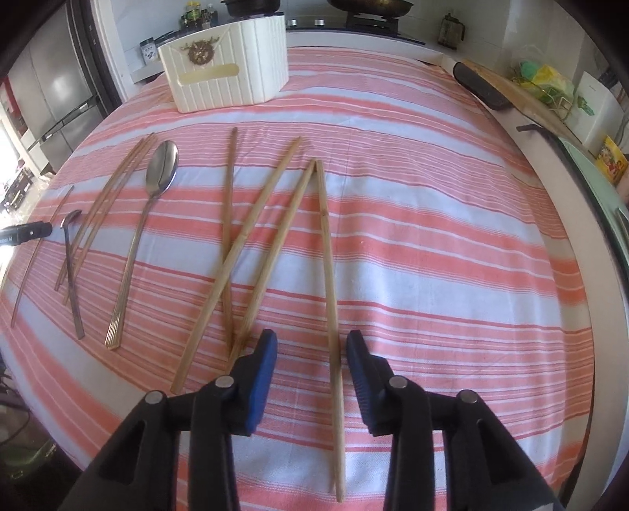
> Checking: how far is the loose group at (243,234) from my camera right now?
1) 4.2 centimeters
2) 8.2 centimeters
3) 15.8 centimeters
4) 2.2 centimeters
3
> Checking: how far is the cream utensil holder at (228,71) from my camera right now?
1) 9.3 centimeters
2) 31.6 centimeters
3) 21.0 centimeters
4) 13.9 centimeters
3
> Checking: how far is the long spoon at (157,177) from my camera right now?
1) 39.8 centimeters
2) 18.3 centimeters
2
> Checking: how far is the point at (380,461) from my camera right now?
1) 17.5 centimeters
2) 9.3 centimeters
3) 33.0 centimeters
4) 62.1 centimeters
2
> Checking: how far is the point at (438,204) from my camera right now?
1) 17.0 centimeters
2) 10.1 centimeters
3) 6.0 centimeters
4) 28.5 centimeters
1
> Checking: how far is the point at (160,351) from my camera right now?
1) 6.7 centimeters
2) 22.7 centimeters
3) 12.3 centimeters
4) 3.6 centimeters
3
